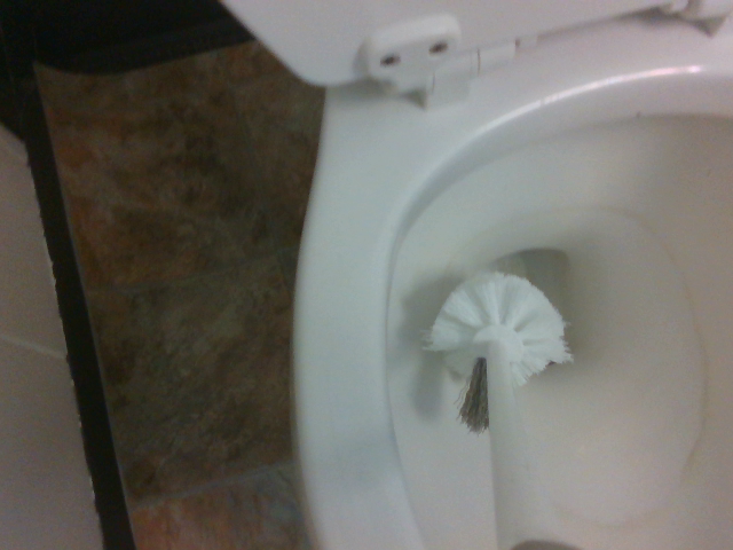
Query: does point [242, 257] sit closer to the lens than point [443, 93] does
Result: No
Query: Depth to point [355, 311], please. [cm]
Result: 27.0
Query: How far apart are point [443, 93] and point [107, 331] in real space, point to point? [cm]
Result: 45.2
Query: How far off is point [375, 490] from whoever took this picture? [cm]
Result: 25.3
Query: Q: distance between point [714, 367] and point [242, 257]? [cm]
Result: 40.4
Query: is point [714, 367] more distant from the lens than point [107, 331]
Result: No
